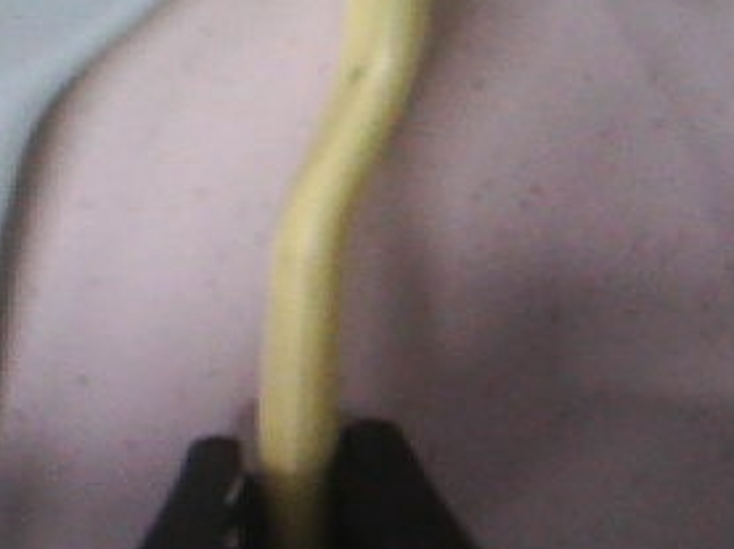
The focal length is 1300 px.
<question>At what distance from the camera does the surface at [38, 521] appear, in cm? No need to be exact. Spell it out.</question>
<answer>Thirteen centimetres.</answer>
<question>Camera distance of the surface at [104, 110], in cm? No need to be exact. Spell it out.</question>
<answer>Twelve centimetres.</answer>
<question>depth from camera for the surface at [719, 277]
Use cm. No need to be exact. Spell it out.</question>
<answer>Twelve centimetres.</answer>
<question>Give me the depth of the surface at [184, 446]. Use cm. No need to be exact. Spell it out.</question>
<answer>Thirteen centimetres.</answer>
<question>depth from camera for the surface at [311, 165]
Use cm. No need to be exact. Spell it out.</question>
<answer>Twelve centimetres.</answer>
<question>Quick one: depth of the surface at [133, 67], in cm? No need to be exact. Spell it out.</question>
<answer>Twelve centimetres.</answer>
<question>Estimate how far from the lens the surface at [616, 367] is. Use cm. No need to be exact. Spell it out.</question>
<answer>Thirteen centimetres.</answer>
